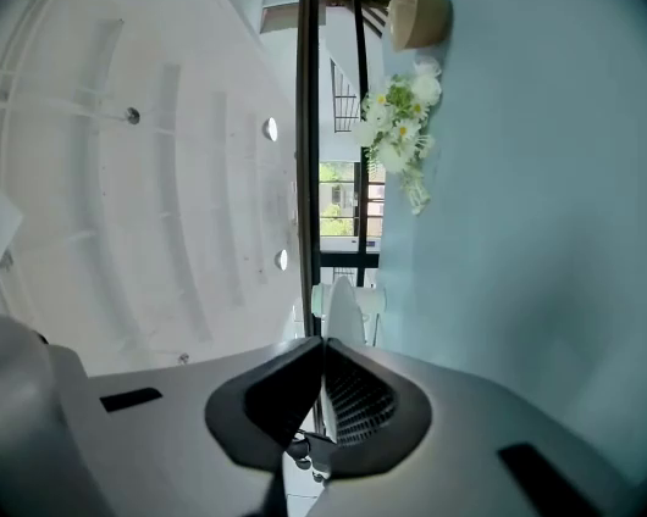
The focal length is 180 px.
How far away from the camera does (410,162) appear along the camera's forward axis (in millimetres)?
240

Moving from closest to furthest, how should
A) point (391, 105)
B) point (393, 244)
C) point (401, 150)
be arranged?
point (391, 105), point (401, 150), point (393, 244)

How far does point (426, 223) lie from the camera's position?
234mm

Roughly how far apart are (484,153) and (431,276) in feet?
0.518

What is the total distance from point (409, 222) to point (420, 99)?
18.9 centimetres

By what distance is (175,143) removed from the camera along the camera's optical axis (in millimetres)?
2335

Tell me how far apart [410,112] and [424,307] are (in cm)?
26.7

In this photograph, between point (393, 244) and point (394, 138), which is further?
point (393, 244)

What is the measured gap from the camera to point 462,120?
0.423ft

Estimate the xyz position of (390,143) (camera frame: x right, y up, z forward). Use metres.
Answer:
(0.097, 0.168, 0.232)

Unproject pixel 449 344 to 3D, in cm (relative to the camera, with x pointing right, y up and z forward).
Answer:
(13.9, -9.6, 17.0)

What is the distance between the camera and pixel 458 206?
161 millimetres

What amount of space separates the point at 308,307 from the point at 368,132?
0.668 meters

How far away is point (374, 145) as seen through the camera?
0.829 ft

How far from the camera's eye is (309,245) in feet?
2.194

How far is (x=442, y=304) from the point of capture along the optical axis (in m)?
0.193

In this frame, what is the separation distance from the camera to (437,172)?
7.63 inches

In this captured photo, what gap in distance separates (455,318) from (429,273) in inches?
3.05

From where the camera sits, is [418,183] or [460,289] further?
[418,183]

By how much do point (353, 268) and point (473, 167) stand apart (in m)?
0.594

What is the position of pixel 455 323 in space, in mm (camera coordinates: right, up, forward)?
(139, -70, 164)

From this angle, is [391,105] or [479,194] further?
[391,105]

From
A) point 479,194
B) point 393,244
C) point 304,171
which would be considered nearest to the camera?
point 479,194
